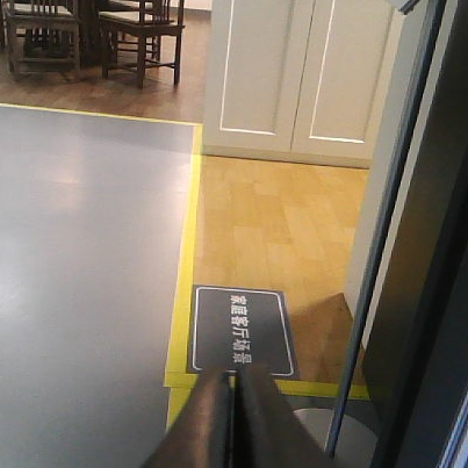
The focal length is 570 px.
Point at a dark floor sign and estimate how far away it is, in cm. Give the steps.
Position in the image: (239, 324)
Edge pixels: (192, 328), (290, 335)
Size in the image = sqrt((290 - 192)^2 + (335 - 328)^2) = 98 px
Real size: about 29.9 cm
Depth = focal length * real size / size in the image = 570 * 29.9 / 98 = 173.9 cm
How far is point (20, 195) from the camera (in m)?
2.476
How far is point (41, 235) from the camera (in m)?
2.167
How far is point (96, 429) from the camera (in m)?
1.342
